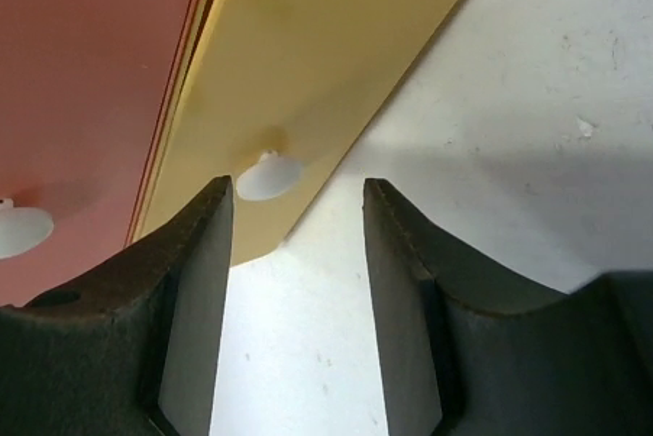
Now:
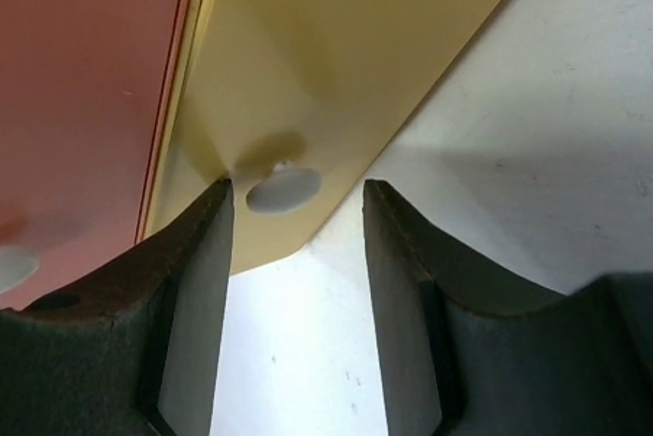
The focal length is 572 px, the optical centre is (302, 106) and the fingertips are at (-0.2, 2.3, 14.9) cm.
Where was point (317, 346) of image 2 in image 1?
[291, 334]
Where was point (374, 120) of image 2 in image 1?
[349, 114]
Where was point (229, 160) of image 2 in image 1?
[223, 148]
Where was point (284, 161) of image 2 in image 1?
[270, 151]
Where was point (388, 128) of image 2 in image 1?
[358, 118]
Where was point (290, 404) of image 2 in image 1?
[264, 397]
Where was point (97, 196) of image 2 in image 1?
[109, 165]
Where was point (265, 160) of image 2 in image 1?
[254, 149]
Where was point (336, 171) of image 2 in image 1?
[315, 163]
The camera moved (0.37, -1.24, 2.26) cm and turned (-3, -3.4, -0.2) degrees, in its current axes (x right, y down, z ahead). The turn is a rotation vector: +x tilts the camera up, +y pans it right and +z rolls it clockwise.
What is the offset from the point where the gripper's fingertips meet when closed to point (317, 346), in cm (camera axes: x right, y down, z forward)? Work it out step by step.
In image 1: (291, 334)
Lens distortion: small
With the camera's turn undone = (291, 334) rotated by (3, 3.4, 0.2) degrees = (324, 300)
Shift in y = 300 − 346 = -46 px
Pixels from centre = 300 − 106 = 194 px
Depth = (focal length × move down − pixels from centre × move ahead) / shift = (572 × (-1.24) − 194 × 2.26) / (-46) = (-709.28 − 438.44) / (-46) = -1147.72 / (-46) = 25.0 cm
Right of the camera = (x − centre x) × depth / focal length = (317 − 302) × 25.0 / 572 = 0.7 cm
Down from the camera = (y − centre y) × depth / focal length = (346 − 106) × 25.0 / 572 = 10.5 cm
Offset = (right, down, depth) − fingertips = (0.7, 10.5, 25.0) − (-0.2, 2.3, 14.9) = (0.9, 8.2, 10.1) cm
Would the fingertips close on that exact spot? no
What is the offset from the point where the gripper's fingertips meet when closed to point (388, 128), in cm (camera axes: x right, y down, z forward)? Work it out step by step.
In image 1: (358, 118)
Lens distortion: small
With the camera's turn undone = (358, 118) rotated by (3, 3.4, 0.2) degrees = (393, 88)
Shift in y = 88 − 128 = -40 px
Pixels from centre = 88 − 106 = -18 px
Depth = (focal length × move down − pixels from centre × move ahead) / shift = (572 × (-1.24) − (-18) × 2.26) / (-40) = (-709.28 − (-40.68)) / (-40) = -668.6 / (-40) = 16.7 cm
Right of the camera = (x − centre x) × depth / focal length = (388 − 302) × 16.7 / 572 = 2.5 cm
Down from the camera = (y − centre y) × depth / focal length = (128 − 106) × 16.7 / 572 = 0.6 cm
Offset = (right, down, depth) − fingertips = (2.5, 0.6, 16.7) − (-0.2, 2.3, 14.9) = (2.7, -1.7, 1.8) cm
Would the fingertips close on that exact spot? no
